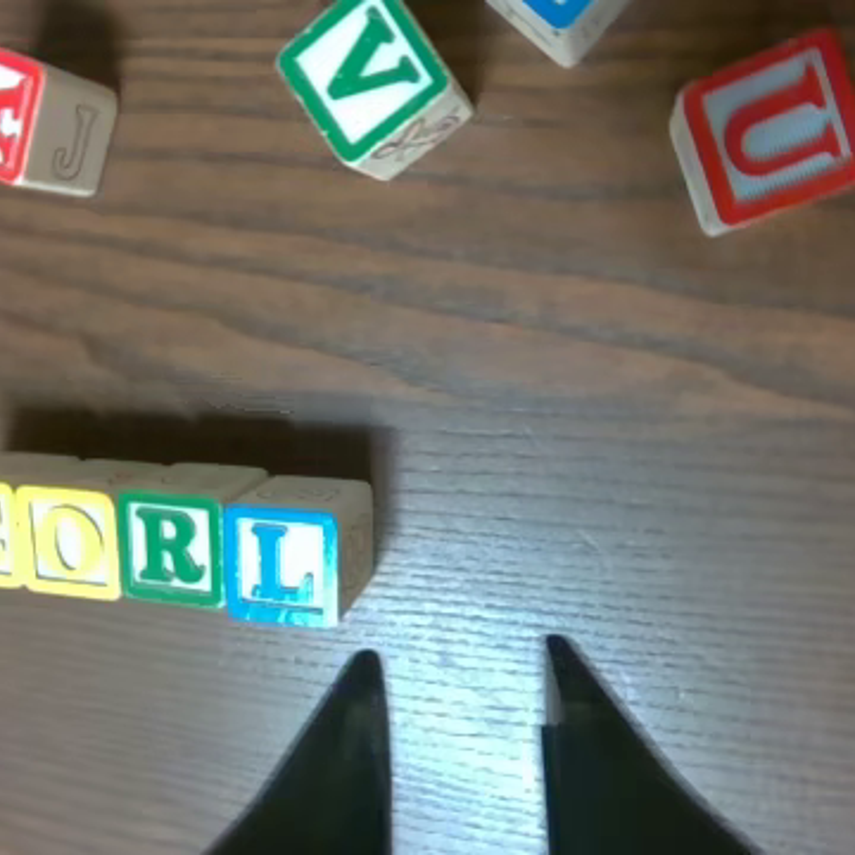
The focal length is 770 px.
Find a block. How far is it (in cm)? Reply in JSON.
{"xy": [770, 138], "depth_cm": 15.0}
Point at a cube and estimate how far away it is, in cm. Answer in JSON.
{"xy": [22, 117], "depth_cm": 18.3}
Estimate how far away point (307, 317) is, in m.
0.21
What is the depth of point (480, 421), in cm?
20.4
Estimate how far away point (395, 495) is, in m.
0.21
